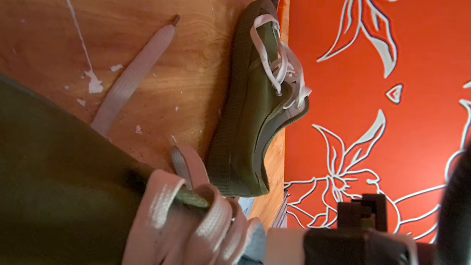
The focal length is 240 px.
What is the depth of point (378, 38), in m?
0.568
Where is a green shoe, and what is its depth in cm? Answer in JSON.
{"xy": [267, 102], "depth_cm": 27.5}
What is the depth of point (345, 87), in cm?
62.9
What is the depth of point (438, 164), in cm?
58.6
